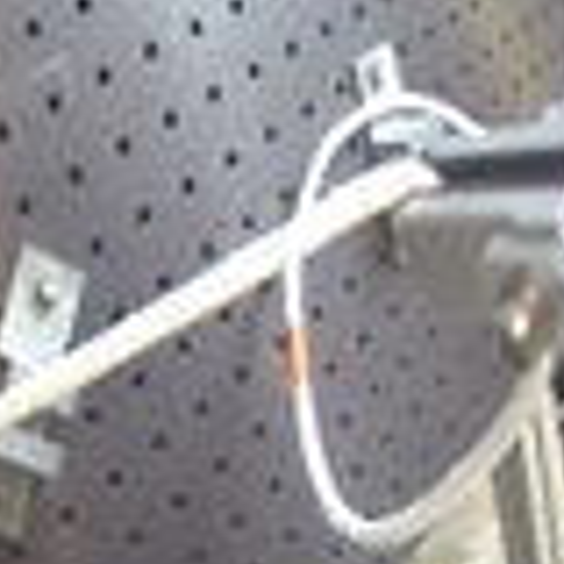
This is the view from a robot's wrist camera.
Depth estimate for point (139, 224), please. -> Maybe 322 millimeters.
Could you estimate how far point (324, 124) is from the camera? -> I'd estimate 380 millimeters.
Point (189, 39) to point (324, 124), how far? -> Estimated: 84 millimeters.
